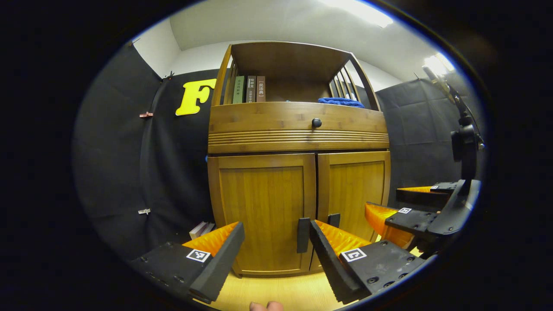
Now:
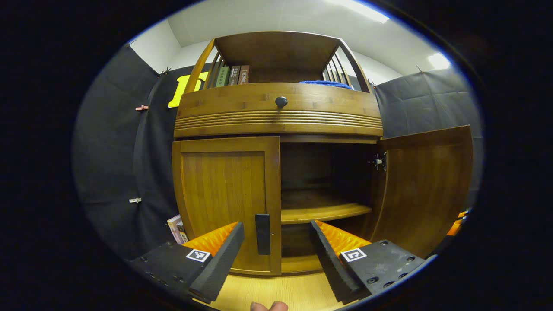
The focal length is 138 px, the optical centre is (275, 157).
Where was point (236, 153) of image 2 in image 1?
[278, 168]
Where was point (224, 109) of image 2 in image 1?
[263, 127]
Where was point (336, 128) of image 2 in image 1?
[356, 144]
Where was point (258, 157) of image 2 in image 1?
[297, 172]
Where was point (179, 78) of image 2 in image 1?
[185, 84]
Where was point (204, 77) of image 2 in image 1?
[212, 85]
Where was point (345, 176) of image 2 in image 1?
hidden
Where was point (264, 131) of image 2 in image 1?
[302, 148]
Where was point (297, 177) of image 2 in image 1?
hidden
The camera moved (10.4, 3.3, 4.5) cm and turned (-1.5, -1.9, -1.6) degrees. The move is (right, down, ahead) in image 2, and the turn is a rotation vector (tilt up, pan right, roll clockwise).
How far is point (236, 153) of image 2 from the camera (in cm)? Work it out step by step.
Same point in image 1: (278, 168)
Lens distortion: small
Corrected for the turn = (278, 168) rotated by (1.5, 1.9, 1.6) degrees = (282, 165)
Parallax in x = 282 - 236 = 46 px
Pixels from centre = 282 - 275 = 7 px
Depth = (focal length · move right - pixels from centre · move ahead) / parallax = (138 · 10.4 - 7 · 4.5) / 46 = (1435.2 - 31.5) / 46 = 1403.7 / 46 = 30.5 cm
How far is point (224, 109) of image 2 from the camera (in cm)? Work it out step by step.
Same point in image 1: (263, 127)
Lens distortion: too large to triangulate
Depth ≈ 29.6 cm
